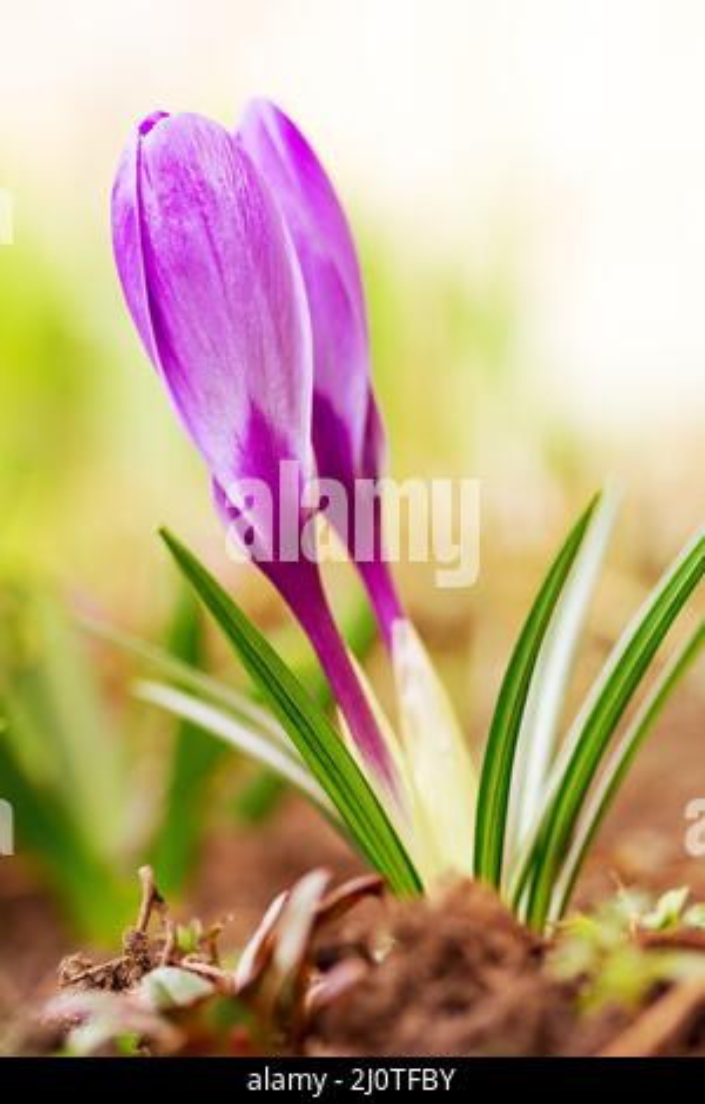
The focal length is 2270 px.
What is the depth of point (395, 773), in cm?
29.5
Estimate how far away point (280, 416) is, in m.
0.28
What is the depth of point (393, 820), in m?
0.29
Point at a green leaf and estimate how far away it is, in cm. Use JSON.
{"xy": [513, 712], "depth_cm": 28.3}
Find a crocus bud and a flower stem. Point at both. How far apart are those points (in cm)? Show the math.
Crocus bud: pixel (231, 348), depth ≈ 27.4 cm
Flower stem: pixel (334, 663), depth ≈ 29.4 cm
Difference across the image ≈ 4.1 cm
Depth difference = 29.4 - 27.4 = 2.0 cm
Total distance = √(difference across the image² + depth difference²) = √(4.1² + 2.0²) = 4.6 cm
